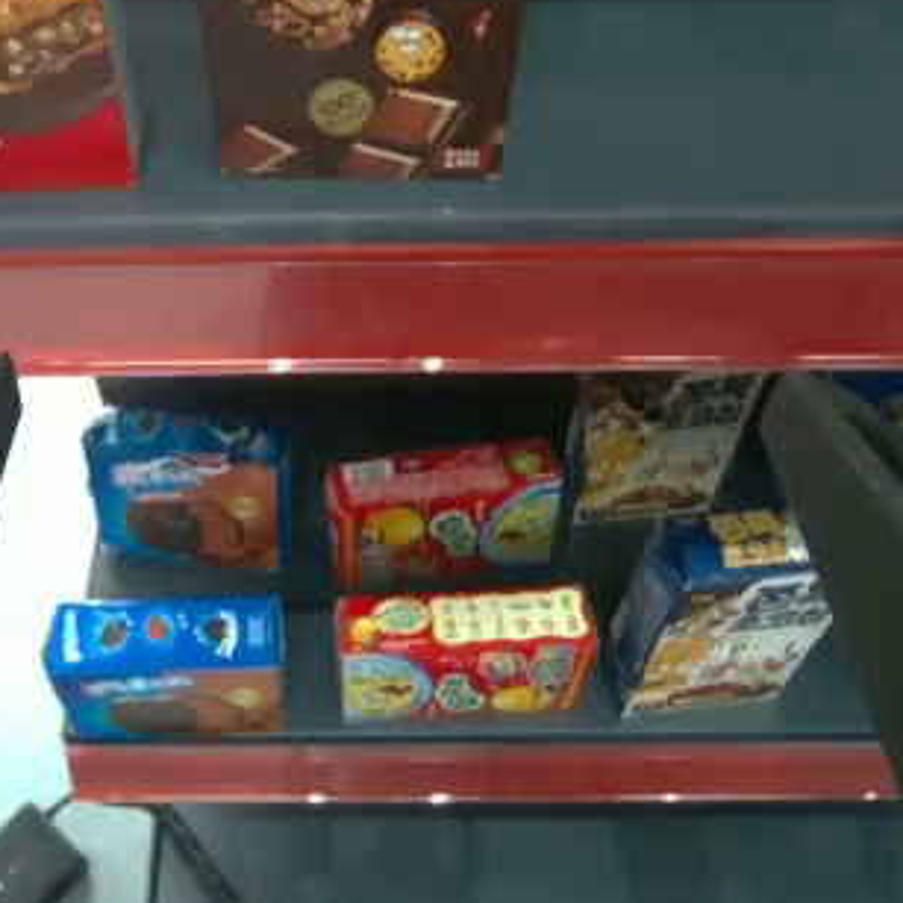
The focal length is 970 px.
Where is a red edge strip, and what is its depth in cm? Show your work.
Location: (489, 307)
Endpoints: (502, 244), (503, 368)
Apparent span = sqrt((503 - 502)^2 + (368 - 244)^2) = 124 px
Actual span: about 3.9 cm
Distance from the camera = focal length * actual span / apparent span = 970 * 3.9 / 124 = 30.5 cm
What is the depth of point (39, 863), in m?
1.020
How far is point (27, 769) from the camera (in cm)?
111.3
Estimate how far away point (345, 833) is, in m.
0.956
